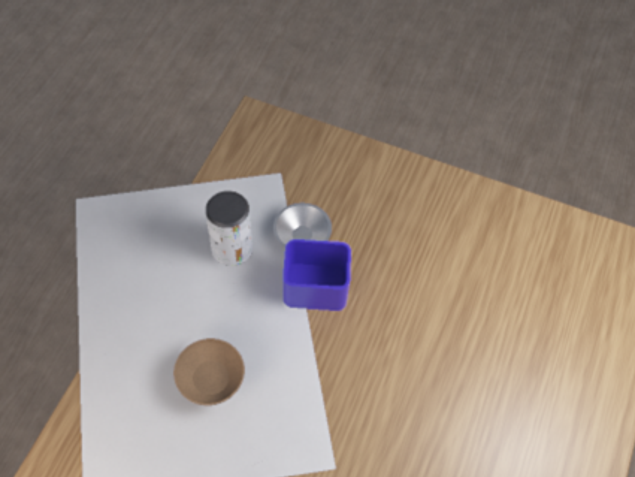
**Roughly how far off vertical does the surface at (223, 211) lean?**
90°

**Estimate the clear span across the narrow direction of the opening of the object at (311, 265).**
7.2cm

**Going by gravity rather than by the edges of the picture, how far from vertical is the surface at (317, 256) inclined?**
0°

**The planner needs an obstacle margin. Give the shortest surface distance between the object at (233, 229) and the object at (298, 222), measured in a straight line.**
3.7cm

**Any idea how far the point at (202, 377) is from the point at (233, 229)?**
22.3cm

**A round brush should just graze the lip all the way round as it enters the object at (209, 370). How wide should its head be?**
9.8cm

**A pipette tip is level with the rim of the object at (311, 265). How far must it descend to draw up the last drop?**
6.9cm

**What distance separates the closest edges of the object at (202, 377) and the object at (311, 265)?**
11.2cm

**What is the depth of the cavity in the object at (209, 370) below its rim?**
2.7cm

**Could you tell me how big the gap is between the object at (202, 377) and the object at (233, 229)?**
13.8cm

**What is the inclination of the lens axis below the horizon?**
59°

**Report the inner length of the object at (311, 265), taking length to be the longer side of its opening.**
9.0cm

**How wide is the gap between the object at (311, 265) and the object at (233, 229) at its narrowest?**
6.1cm

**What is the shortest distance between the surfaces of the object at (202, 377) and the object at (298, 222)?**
18.5cm

